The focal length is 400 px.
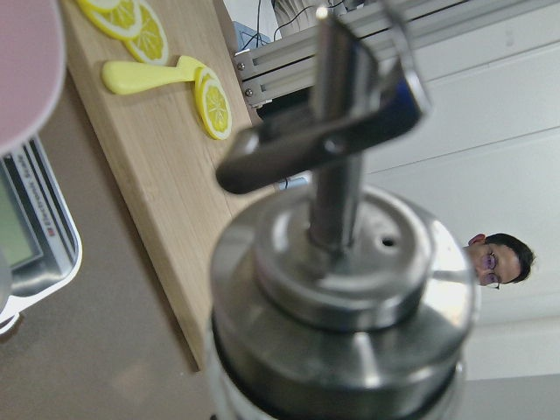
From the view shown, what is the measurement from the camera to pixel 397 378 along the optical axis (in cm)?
9.8

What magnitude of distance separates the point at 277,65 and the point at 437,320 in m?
0.44

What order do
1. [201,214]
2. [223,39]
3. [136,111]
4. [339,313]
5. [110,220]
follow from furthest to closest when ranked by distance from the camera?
[223,39] > [201,214] > [136,111] > [110,220] > [339,313]

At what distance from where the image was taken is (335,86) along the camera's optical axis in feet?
0.30

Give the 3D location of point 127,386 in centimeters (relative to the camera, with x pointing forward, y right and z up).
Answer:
(24.7, -9.4, -10.8)

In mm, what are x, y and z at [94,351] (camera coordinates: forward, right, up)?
(230, -107, -81)

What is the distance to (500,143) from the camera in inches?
85.92

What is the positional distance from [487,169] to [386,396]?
2425 millimetres

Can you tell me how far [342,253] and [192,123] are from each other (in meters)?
0.27

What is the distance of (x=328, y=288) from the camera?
10.4 cm

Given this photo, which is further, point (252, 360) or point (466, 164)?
point (466, 164)

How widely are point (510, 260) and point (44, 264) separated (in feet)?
5.05

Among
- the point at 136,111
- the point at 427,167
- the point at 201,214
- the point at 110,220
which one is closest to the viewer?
the point at 110,220

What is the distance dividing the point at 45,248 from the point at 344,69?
172 millimetres

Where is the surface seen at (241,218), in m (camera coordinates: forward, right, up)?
(0.135, -0.013, -0.003)

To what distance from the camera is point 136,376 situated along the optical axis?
25.5 centimetres

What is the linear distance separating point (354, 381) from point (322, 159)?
5.4cm

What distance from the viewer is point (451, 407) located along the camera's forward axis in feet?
0.40

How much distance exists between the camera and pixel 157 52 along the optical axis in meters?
0.32

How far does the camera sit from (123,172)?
0.27 m

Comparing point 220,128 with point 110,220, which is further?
point 220,128

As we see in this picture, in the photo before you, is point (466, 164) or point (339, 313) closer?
point (339, 313)

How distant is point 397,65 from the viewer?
3.57 inches
